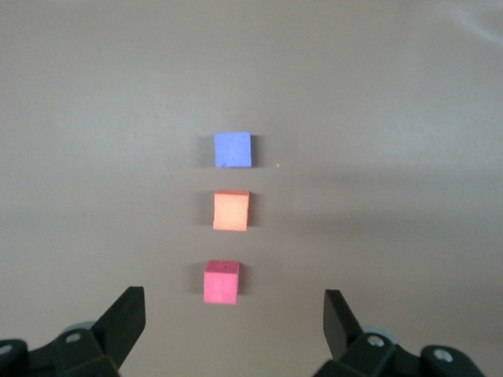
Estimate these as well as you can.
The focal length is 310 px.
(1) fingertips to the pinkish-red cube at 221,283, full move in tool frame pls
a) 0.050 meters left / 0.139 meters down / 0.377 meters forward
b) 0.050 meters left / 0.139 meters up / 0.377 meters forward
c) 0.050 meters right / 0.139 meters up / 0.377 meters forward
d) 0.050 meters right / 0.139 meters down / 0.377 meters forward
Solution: a
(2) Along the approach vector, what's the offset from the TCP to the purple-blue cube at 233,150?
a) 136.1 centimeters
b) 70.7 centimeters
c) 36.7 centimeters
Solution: c
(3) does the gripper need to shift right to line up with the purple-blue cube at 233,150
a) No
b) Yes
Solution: a
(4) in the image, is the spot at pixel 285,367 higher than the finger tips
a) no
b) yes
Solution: a
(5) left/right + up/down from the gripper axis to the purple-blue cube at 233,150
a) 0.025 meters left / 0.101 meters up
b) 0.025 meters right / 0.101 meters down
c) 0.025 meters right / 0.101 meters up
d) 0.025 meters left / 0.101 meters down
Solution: a
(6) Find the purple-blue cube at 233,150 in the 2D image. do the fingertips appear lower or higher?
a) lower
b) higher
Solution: a
